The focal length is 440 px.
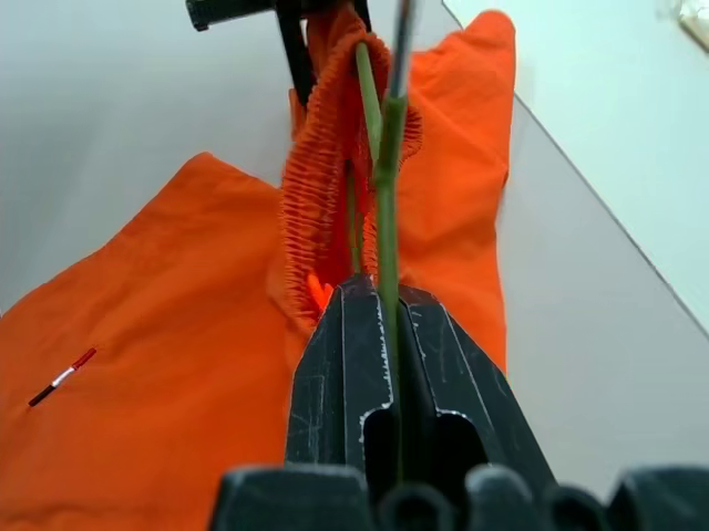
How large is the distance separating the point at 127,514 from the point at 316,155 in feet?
0.58

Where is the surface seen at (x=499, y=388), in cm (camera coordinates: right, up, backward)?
(2.2, -1.8, -6.3)

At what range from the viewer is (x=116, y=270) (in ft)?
0.78

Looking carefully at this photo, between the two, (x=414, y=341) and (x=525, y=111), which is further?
(x=525, y=111)

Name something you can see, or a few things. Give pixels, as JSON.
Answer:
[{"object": "thin wire hanger", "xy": [386, 145]}]

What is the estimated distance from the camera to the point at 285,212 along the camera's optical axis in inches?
5.59

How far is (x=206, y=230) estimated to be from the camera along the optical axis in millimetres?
254

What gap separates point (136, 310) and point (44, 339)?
45 mm

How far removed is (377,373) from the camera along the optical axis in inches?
2.44

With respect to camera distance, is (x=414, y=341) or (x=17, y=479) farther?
(x=17, y=479)

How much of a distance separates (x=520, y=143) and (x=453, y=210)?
11.1 centimetres

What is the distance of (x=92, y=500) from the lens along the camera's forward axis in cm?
19.0

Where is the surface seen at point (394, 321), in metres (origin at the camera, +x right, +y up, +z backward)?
(0.008, -0.010, -0.075)

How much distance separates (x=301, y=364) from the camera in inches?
2.65

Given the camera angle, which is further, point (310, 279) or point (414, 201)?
point (414, 201)

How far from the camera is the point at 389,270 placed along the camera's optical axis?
8.4 centimetres

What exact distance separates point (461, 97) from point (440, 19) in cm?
12.0

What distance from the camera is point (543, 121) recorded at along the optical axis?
353 millimetres
